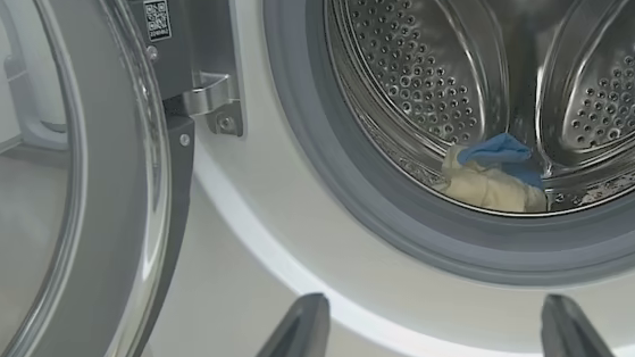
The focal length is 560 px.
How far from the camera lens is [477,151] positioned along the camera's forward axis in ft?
1.310

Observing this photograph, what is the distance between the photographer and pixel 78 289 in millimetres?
304

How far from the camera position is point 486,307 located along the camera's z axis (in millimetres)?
400

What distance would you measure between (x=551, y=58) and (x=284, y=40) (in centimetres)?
17.2

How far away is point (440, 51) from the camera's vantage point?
38.1 cm

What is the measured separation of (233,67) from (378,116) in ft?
0.329

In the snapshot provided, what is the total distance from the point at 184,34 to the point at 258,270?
6.66 inches

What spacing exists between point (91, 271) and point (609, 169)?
320mm

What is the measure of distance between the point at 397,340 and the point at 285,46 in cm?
22.9

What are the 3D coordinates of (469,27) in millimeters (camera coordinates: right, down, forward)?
(101, -100, 368)

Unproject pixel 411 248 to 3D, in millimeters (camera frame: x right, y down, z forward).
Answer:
(67, 50, 395)

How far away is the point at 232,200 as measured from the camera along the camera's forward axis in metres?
0.415

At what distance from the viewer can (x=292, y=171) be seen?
1.299ft

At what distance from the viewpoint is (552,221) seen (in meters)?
0.381

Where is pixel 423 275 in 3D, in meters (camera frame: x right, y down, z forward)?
(0.077, 0.072, 0.405)

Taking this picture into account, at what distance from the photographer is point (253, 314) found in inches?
17.51

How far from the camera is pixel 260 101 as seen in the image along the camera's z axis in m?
0.380

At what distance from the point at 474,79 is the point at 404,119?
5.7 cm
